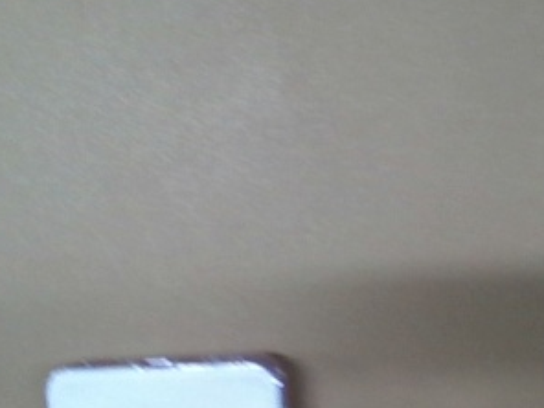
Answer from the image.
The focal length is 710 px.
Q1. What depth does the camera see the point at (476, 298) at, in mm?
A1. roughly 205 millimetres

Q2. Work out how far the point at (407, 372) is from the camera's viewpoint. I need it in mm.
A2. roughly 209 millimetres

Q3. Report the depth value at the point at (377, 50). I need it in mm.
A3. roughly 211 millimetres

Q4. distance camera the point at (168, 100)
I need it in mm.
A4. roughly 223 millimetres

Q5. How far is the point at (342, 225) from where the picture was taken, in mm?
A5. roughly 213 millimetres

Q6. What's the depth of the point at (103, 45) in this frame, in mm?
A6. roughly 227 millimetres

